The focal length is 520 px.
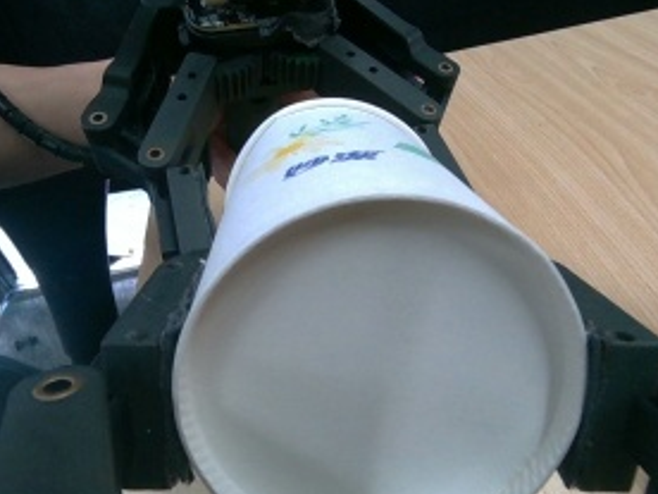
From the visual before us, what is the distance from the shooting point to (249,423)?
72mm

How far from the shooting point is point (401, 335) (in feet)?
0.237

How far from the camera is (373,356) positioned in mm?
72

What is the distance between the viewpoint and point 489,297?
7.2 cm

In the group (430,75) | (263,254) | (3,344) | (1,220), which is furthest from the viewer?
(3,344)

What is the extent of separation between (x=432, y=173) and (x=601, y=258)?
24.4 centimetres

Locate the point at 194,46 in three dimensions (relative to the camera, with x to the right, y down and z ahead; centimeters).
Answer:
(-4.4, -6.5, 16.6)

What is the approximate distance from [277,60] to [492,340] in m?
0.129

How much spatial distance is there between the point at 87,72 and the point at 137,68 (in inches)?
7.40

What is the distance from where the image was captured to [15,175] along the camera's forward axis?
36.5cm

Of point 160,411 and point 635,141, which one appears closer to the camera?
point 160,411

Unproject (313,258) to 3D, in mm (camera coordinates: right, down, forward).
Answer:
(-2, 2, 69)

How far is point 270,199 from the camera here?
75mm

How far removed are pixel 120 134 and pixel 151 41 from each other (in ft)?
0.116

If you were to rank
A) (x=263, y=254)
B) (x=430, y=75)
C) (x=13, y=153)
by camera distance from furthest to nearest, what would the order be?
(x=13, y=153)
(x=430, y=75)
(x=263, y=254)

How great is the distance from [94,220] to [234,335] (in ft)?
1.380

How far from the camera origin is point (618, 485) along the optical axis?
7.9cm

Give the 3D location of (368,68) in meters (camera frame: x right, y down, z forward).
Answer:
(0.012, -0.057, 0.168)

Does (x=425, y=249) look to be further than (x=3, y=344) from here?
No

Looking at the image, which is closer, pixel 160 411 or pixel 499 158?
pixel 160 411

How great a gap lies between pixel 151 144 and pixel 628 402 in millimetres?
125

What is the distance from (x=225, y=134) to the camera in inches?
8.25

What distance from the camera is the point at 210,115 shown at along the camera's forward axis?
0.549 ft
